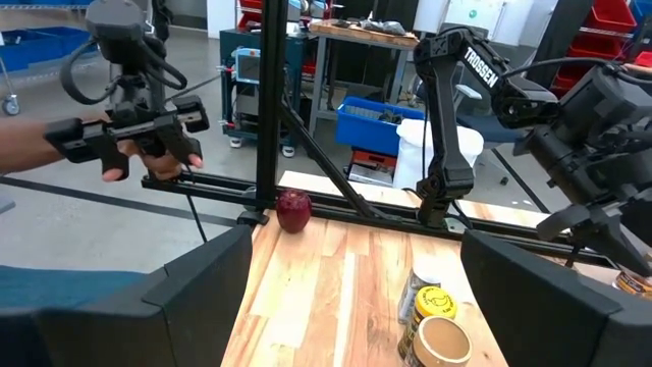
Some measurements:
1. For my lab report, what is the width of the lid at x=435, y=304? A rough figure will do. Answer in a sentence.
A gripper closing on the lid at x=435, y=304 needs an opening of about 2 in.
2. How far off is the lid at x=435, y=304 from whoever took this picture? A rough figure will do. Answer in a sentence.
The lid at x=435, y=304 has a depth from the camera of 16 in.
